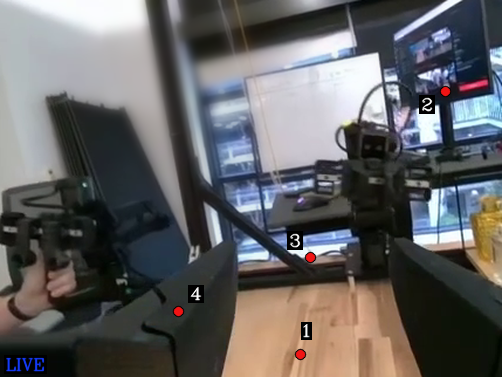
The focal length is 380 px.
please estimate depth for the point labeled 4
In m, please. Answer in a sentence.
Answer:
Relative to the camera, the point labeled 4 sits at a depth of 0.065 metres.
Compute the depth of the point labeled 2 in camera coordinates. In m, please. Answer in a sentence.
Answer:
The distance between the lens and the point labeled 2 is 1.219 metres.
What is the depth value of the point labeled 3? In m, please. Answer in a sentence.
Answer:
The distance between the lens and the point labeled 3 is 0.964 metres.
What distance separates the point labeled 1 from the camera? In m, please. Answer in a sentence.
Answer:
In this image, the depth of the point labeled 1 is roughly 0.528 metres.
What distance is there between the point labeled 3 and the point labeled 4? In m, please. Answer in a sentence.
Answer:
Taking depth into account, the point labeled 3 and the point labeled 4 are 0.927 metres apart.
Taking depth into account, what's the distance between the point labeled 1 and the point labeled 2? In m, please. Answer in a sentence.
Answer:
The point labeled 2 lies at a distance from the point labeled 1 of about 1.061 metres.
